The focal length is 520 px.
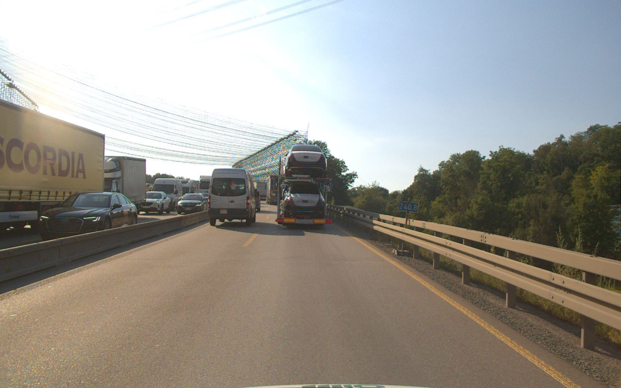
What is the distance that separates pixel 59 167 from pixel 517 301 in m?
17.3

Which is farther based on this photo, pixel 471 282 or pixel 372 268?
pixel 372 268

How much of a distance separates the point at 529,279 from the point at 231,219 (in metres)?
18.4

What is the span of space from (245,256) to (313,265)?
7.96 feet

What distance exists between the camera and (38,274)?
384 inches

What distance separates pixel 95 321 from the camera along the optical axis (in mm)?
6152

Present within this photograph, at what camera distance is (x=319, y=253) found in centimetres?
1384

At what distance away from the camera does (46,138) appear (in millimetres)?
18349

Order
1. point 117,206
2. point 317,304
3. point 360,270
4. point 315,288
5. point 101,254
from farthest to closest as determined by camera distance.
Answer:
1. point 117,206
2. point 101,254
3. point 360,270
4. point 315,288
5. point 317,304

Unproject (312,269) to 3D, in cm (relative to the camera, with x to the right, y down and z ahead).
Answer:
(-5, 151, 1053)

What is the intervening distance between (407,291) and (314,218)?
52.5 ft

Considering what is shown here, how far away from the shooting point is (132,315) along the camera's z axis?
6490mm

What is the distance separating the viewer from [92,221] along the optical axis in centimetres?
1555

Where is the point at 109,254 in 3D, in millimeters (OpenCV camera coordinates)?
(-4985, 1475, 12648)

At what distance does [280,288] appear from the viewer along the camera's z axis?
8.32 metres

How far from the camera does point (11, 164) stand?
15915mm

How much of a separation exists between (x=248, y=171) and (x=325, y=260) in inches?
569

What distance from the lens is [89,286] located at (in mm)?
8355

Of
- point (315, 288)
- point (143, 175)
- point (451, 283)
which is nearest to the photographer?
point (315, 288)

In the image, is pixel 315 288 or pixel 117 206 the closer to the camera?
pixel 315 288

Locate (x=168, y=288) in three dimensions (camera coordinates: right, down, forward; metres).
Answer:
(-2.38, 1.50, 8.41)

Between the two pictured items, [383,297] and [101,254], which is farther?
[101,254]

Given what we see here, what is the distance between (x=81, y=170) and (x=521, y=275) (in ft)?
62.3
